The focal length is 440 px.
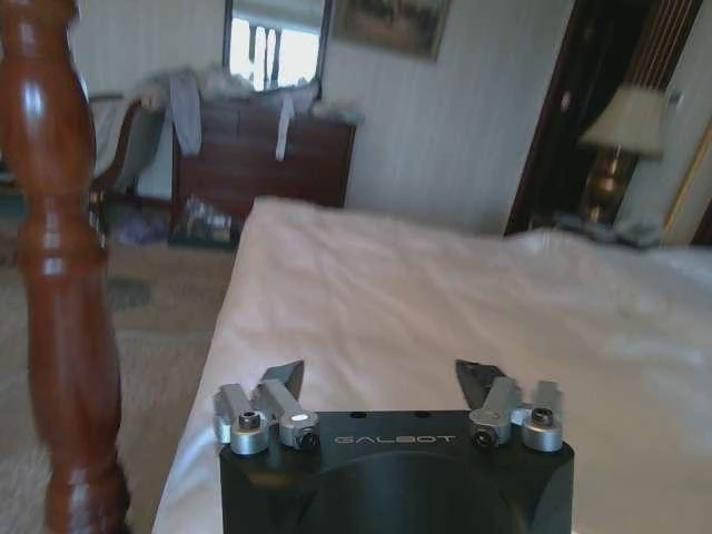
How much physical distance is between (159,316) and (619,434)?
177.8 cm

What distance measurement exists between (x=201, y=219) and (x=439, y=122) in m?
1.99

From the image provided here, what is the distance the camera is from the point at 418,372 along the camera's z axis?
0.72 m

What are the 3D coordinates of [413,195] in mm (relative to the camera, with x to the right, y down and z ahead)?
(463, -653, 3697)

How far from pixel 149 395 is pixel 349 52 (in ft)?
9.02

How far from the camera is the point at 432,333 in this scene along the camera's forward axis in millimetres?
880

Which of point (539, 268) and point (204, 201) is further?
point (204, 201)

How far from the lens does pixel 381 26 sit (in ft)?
10.38

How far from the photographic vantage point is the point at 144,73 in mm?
3033

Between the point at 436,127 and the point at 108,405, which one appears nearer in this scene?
the point at 108,405

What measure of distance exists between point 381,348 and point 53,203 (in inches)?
20.75

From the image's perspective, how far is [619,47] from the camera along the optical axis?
3237 millimetres

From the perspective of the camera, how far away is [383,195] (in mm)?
3655

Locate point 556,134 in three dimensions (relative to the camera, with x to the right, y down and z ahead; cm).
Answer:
(160.6, -112.3, 352.9)

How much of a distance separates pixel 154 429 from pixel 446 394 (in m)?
1.02

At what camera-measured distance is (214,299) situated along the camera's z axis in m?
2.14

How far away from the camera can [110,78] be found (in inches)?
118.46

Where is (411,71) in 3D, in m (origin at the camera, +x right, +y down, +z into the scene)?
(0.402, -1.532, 3.327)

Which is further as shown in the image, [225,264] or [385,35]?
[385,35]

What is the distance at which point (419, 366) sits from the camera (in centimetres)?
74.1

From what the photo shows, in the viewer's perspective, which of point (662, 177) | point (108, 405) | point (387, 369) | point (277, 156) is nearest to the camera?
point (108, 405)

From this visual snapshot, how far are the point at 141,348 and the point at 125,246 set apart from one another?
1123 millimetres

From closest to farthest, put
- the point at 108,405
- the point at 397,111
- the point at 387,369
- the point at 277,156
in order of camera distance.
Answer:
the point at 108,405
the point at 387,369
the point at 277,156
the point at 397,111
